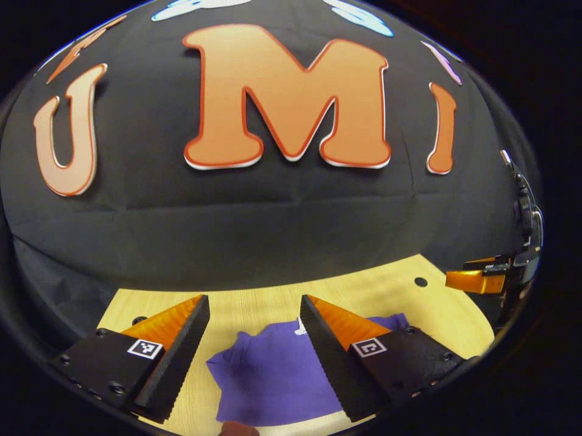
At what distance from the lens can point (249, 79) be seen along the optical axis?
0.225 metres

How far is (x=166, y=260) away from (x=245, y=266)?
0.197 m

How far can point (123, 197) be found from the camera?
272 millimetres

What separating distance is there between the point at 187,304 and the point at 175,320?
2.5 centimetres

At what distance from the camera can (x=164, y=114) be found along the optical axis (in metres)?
0.225

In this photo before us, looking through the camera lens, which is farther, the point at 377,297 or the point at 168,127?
the point at 377,297

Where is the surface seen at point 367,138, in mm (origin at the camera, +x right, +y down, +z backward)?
(152, -168, -324)

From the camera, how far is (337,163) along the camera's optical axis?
34.0cm

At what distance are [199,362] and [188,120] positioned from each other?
0.547 meters

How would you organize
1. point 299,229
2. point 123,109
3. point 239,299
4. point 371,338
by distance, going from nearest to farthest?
point 371,338
point 123,109
point 299,229
point 239,299

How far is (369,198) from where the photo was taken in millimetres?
424

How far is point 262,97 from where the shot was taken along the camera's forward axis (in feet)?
0.808

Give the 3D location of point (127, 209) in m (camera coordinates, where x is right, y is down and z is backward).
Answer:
(-0.324, -0.022, -0.287)

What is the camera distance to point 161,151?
25.5 centimetres

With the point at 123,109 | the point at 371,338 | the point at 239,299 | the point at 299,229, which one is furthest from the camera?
the point at 239,299

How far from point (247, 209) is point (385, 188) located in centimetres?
31.5

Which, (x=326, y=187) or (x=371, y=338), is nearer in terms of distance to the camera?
(x=371, y=338)

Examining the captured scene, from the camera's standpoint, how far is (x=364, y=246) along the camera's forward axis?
0.522 m

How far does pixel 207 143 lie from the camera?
26.7 centimetres

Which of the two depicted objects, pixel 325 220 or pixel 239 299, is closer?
pixel 325 220

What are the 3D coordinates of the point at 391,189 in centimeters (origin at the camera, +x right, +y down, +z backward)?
(24.1, -7.6, -41.4)

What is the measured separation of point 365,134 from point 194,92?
30.9 cm

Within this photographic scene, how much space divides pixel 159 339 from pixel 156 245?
1.196 ft
